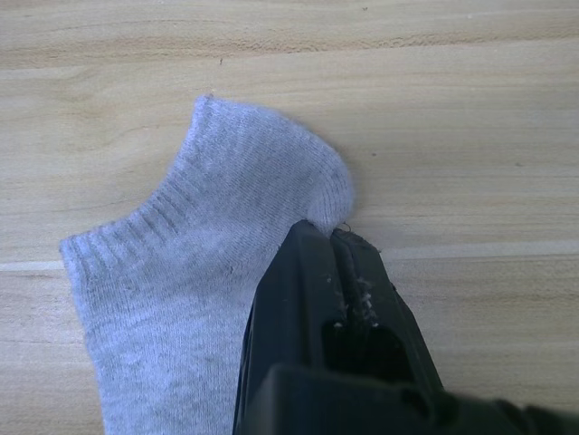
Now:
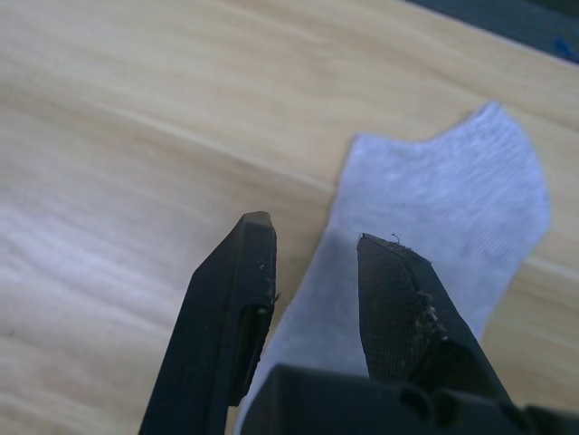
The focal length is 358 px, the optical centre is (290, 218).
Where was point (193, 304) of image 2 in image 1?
on the gripper
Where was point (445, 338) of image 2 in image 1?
on the gripper
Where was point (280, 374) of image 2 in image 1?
on the gripper
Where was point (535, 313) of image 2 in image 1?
[475, 301]
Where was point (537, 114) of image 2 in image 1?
[393, 42]
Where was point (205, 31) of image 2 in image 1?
out of view
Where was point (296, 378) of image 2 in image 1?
on the gripper
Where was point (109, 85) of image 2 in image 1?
out of view
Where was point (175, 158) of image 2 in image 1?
out of view
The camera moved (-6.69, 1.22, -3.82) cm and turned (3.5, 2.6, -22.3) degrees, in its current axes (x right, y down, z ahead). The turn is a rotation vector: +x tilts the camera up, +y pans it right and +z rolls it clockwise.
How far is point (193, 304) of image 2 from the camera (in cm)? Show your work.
Same point in image 1: it moves with the camera, so can't triangulate
Estimated depth ≈ 6.2 cm
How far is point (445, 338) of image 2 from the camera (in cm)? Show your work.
Same point in image 1: it moves with the camera, so can't triangulate
Estimated depth ≈ 6.0 cm
